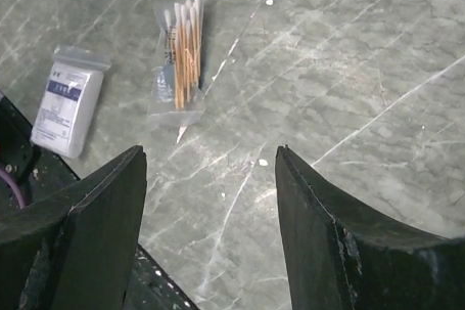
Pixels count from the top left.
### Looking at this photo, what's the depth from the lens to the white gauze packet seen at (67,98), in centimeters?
approximately 43.1 cm

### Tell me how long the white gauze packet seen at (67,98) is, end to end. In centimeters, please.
approximately 11.9 cm

